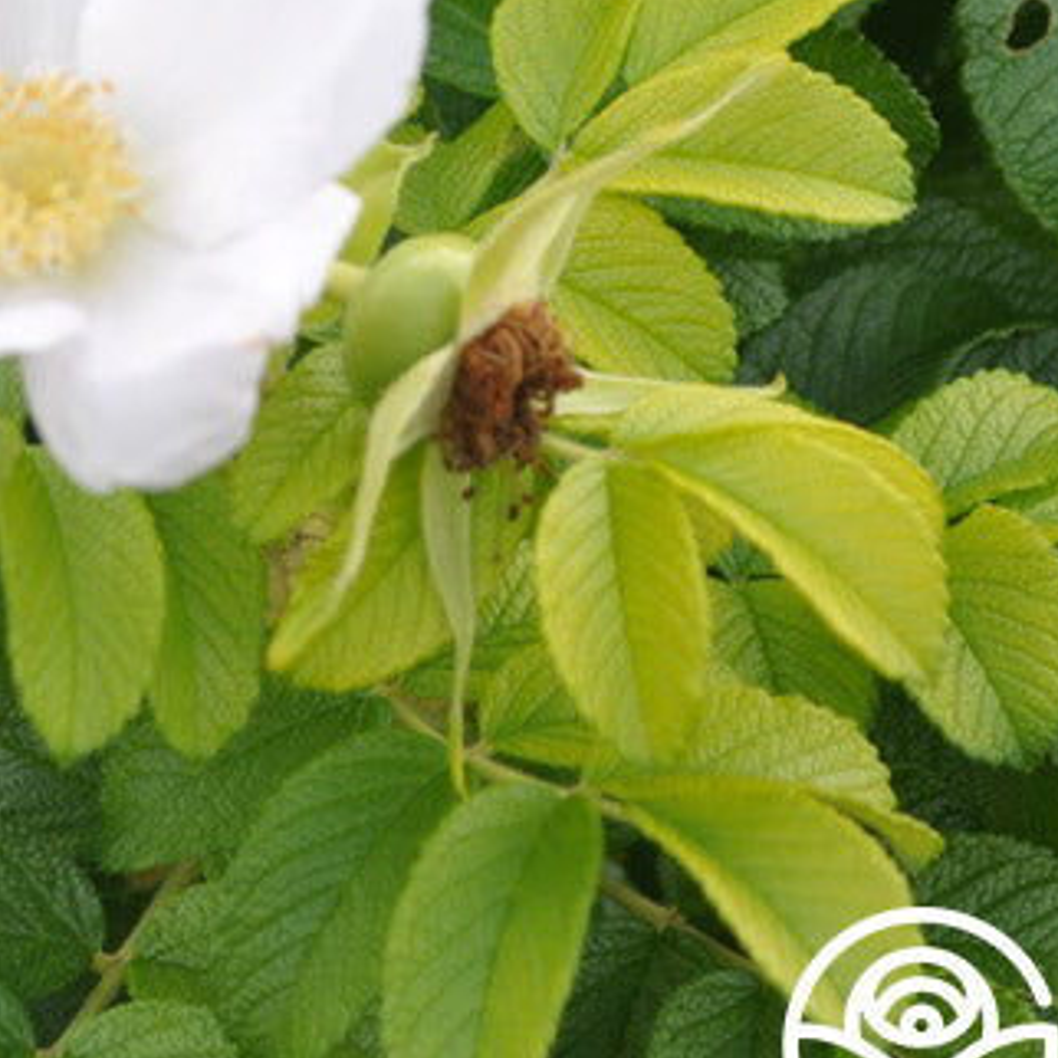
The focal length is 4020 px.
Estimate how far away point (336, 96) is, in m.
0.29
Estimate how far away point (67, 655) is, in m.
0.30
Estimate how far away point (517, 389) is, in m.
0.29
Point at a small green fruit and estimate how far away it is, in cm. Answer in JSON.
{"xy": [405, 307], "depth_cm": 29.4}
